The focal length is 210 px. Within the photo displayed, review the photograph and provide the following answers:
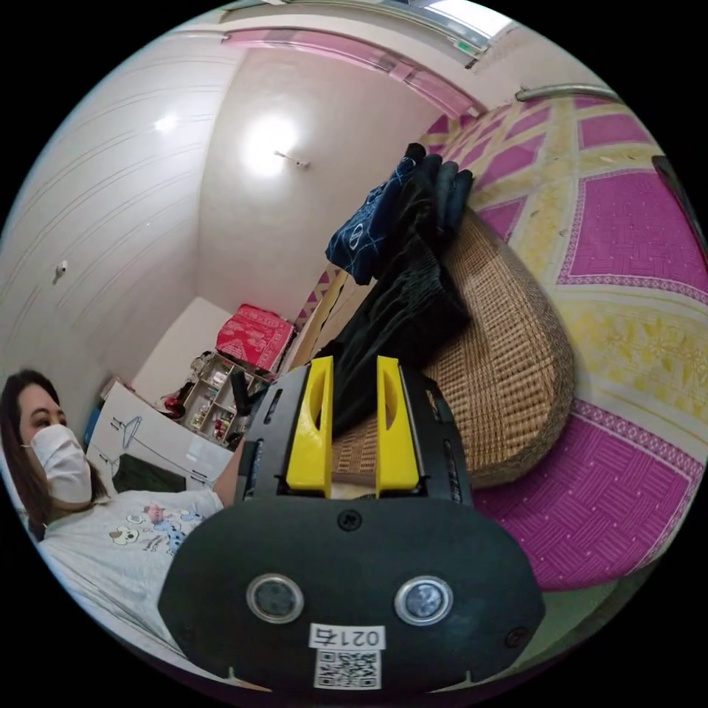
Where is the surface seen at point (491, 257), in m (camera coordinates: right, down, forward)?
(0.184, -0.138, 0.229)

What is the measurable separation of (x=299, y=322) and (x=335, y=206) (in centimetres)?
201.3

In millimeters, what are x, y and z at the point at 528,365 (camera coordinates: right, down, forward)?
(142, 5, 138)

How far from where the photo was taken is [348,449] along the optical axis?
332 millimetres

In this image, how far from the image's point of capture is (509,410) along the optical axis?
0.137 m

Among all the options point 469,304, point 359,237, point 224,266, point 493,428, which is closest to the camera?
point 493,428

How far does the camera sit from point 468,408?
0.576ft

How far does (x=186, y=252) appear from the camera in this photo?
2358 millimetres

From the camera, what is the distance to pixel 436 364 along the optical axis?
0.248 m

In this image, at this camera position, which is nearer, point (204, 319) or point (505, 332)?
point (505, 332)

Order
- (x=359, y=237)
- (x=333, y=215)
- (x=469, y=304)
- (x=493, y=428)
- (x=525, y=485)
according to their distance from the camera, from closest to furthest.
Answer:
(x=525, y=485), (x=493, y=428), (x=469, y=304), (x=359, y=237), (x=333, y=215)

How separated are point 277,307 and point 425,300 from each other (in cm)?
339.3

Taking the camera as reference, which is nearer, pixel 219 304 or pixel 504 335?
pixel 504 335

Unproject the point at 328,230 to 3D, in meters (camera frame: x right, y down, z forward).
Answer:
(-0.310, -1.426, 2.048)

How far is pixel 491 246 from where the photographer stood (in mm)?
234

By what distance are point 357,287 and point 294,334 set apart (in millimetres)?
2741

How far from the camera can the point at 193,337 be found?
3.034 metres

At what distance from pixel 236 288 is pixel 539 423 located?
3858 mm

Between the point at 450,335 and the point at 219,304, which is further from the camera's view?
the point at 219,304

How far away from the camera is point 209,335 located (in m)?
3.201

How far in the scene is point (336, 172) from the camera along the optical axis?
59.32 inches

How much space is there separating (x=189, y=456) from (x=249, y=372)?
5.323 ft

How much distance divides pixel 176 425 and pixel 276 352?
183.4 centimetres
